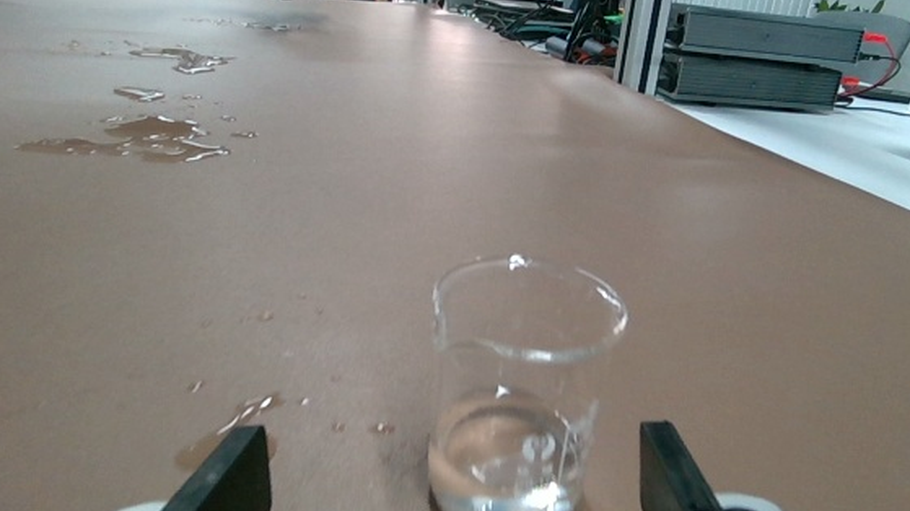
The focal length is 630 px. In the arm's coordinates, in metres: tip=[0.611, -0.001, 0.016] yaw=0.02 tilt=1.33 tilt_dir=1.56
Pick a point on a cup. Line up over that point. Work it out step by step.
Cup: pixel (525, 327)
Spot straight below the gripper: (449, 497)
Offset right in the image ≈ 0.026 m
Offset up in the image ≈ 0.096 m
Image right, in the arm's axes = (cos(yaw), sin(yaw)) = (cos(0.02), sin(0.02)) = (1.000, 0.020)
Image up, in the arm's axes = (-sin(yaw), cos(yaw)) = (-0.020, 1.000)
Move = offset right · image right + offset up · image up = 0.026 · (1.000, 0.020) + 0.096 · (-0.020, 1.000) = (0.024, 0.097) m
Target = tip + move = (0.611, -0.001) + (0.024, 0.097) = (0.635, 0.096) m
Length of the move = √(0.024² + 0.097²) = 0.100 m
Lined up to begin with (within 0.02 m)? 0.100 ≥ 0.02, so no
